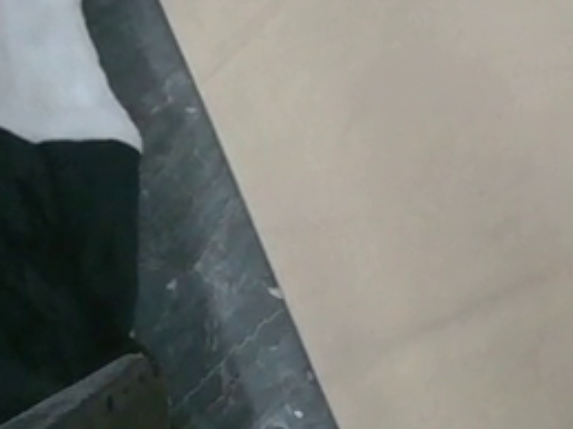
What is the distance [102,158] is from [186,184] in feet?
0.218

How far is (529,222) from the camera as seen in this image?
0.382 meters

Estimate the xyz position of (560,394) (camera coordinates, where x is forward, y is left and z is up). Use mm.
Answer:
(359, -107, -70)

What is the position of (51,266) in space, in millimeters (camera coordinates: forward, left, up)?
(323, 73, -17)

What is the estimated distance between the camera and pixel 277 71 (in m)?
0.427

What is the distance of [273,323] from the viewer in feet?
1.301

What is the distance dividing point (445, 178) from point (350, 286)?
6.0cm

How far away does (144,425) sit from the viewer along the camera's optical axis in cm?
14.2

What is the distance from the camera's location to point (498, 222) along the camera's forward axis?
1.264ft

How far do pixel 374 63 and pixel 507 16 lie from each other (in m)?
0.061

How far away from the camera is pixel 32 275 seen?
311 mm

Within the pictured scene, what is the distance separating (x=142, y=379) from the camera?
0.141 meters

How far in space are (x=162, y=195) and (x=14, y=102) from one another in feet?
0.287

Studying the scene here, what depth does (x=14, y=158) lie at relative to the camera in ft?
1.081

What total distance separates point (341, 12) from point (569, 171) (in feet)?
0.406

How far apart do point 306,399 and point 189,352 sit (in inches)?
2.08

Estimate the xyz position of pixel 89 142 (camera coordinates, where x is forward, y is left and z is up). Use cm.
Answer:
(36.2, 6.8, 2.5)

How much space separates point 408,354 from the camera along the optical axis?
377mm
